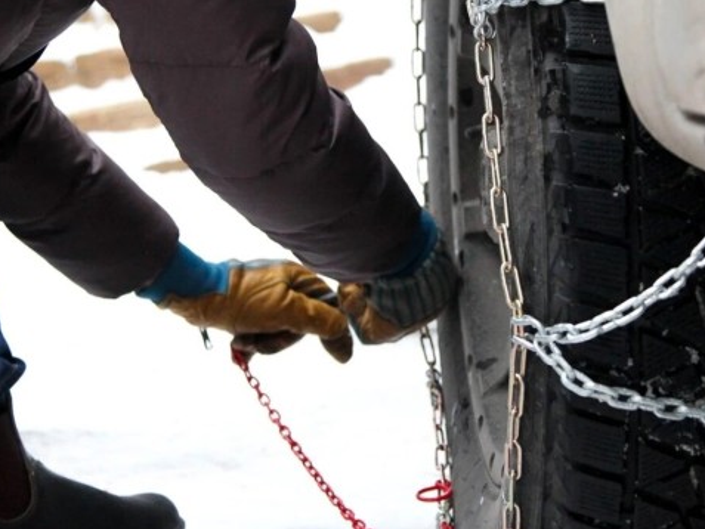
Input: Check the length of the blue glove cuff seen at (186, 277).
Output: Roughly 10 cm at its longest.
